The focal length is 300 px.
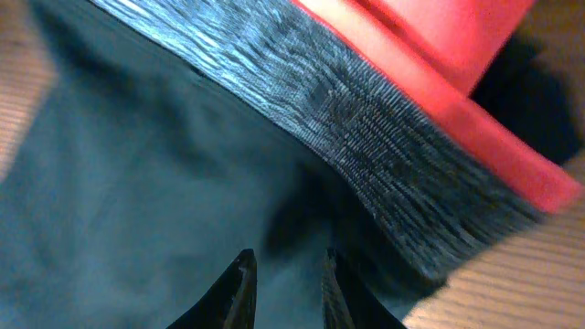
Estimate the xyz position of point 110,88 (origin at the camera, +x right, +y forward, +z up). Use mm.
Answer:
(-88, 144, 37)

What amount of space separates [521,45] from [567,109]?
29mm

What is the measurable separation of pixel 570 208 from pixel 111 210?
0.203 m

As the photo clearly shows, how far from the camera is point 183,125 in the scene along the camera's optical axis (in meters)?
0.140

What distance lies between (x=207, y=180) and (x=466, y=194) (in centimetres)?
10.7

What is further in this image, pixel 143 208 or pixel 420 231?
pixel 143 208

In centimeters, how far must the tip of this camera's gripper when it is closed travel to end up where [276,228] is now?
4.3

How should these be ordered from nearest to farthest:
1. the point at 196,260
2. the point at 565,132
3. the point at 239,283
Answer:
the point at 239,283
the point at 565,132
the point at 196,260

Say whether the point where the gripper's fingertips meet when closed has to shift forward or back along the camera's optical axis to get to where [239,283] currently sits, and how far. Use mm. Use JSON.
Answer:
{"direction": "back", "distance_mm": 25}

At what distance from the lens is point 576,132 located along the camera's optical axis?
0.357 feet

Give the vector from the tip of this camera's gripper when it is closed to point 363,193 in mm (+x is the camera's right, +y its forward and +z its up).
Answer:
(31, 31, 22)

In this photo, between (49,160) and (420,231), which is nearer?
(420,231)

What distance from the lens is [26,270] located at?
0.537 ft

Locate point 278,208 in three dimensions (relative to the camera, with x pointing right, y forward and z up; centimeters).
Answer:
(-0.5, 13.6, -2.1)

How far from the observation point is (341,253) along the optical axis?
0.430 ft

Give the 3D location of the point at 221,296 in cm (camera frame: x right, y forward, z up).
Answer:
(-1.5, 6.3, -2.9)

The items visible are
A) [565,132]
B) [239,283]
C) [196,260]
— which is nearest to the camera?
[239,283]

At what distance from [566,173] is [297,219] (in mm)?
106

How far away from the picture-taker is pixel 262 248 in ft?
0.453

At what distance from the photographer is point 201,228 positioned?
0.145 meters

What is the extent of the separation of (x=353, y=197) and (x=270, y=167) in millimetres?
39

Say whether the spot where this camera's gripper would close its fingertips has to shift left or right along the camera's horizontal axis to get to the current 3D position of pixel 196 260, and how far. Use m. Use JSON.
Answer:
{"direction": "left", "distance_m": 0.046}

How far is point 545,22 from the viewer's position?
0.348 feet

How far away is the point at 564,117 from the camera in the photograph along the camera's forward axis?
0.109 m

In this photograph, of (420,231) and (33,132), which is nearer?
(420,231)

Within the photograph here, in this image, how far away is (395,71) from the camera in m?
0.093

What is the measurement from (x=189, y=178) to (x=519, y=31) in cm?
14.8
